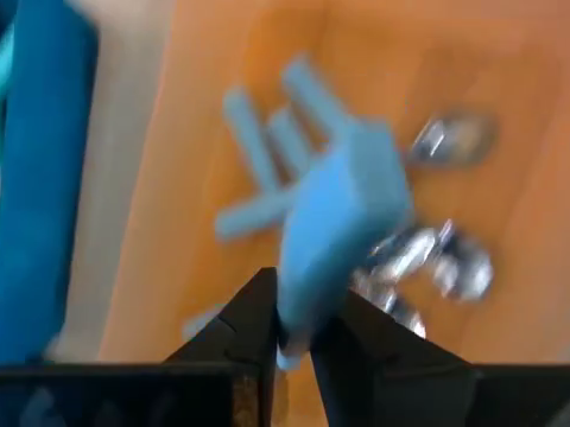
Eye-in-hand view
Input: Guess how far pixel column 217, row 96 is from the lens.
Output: roughly 23.1 cm
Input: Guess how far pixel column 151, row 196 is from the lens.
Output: roughly 24.6 cm
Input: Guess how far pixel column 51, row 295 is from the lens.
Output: roughly 24.7 cm
